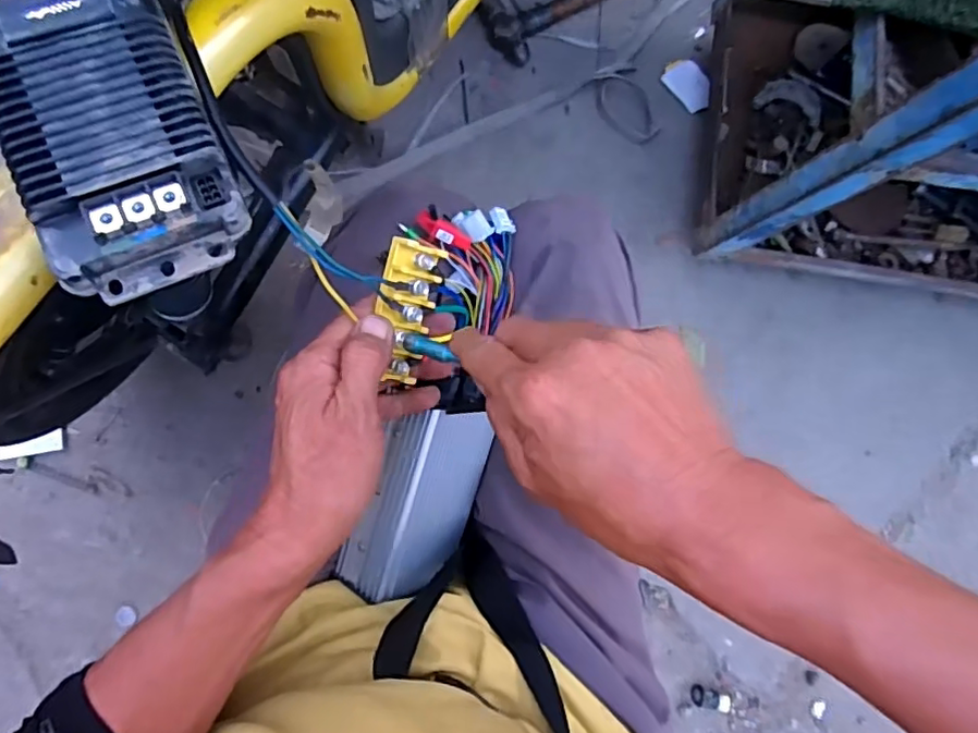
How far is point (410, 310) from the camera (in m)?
0.370
